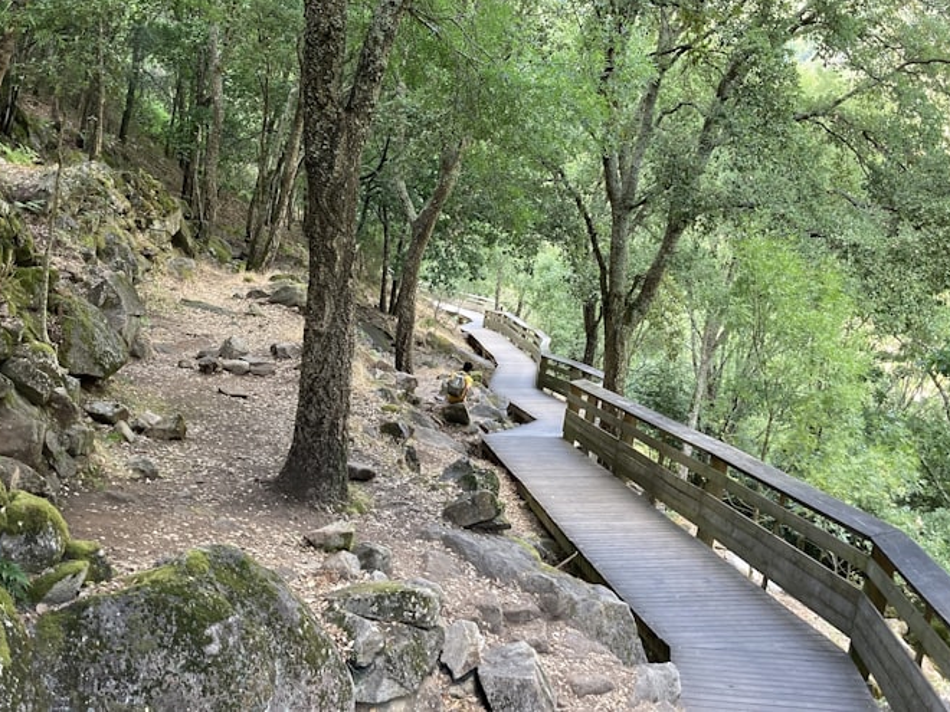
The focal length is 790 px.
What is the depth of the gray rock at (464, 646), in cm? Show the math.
Edge pixels: (459, 619), (459, 680)
True size ≈ 33.9 cm
Apparent size = 680 − 619 = 61 px
Depth = focal length × true size ÷ apparent size = 790 × 33.9 ÷ 61 = 439.0 cm
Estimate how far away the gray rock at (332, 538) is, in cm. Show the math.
Edge pixels: (304, 542), (356, 527)
True size ≈ 35.4 cm
Apparent size = √((356 − 304)² + (542 − 527)²) = 54 px
Depth = focal length × true size ÷ apparent size = 790 × 35.4 ÷ 54 = 517.9 cm
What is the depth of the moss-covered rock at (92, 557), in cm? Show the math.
Edge pixels: (71, 539), (109, 579)
True size ≈ 25.6 cm
Apparent size = √((109 − 71)² + (579 − 539)²) = 55 px
Depth = focal length × true size ÷ apparent size = 790 × 25.6 ÷ 55 = 367.7 cm
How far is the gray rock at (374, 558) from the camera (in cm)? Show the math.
Edge pixels: (351, 552), (389, 552)
True size ≈ 24.7 cm
Apparent size = 389 − 351 = 38 px
Depth = focal length × true size ÷ apparent size = 790 × 24.7 ÷ 38 = 513.5 cm
